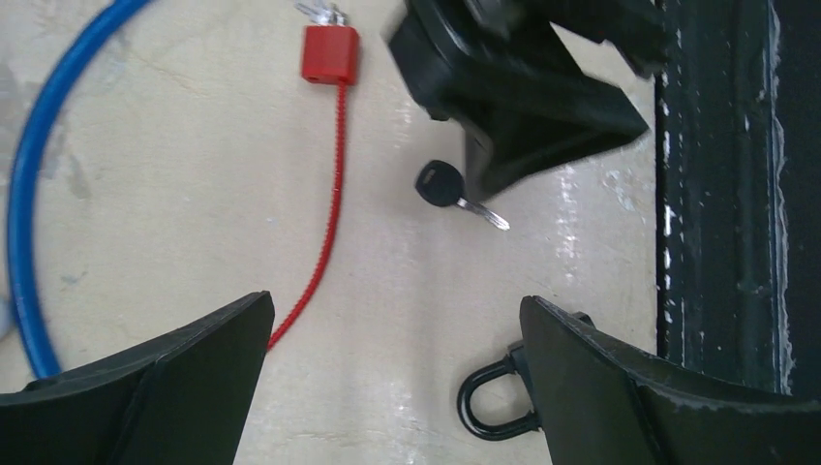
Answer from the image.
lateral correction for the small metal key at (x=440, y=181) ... Right.
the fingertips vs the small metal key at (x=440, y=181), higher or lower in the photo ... Lower.
